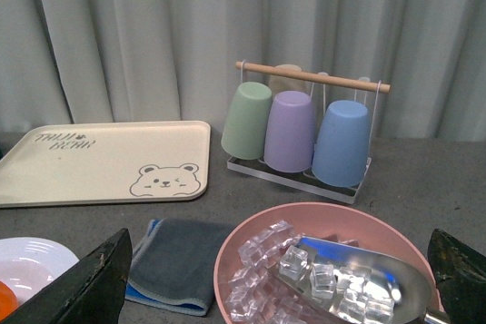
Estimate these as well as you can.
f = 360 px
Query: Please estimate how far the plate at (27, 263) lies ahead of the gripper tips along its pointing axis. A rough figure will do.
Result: 24 cm
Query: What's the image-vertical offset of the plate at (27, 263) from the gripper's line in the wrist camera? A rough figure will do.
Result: Down by 26 cm
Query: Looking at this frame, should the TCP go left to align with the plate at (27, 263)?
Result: Yes
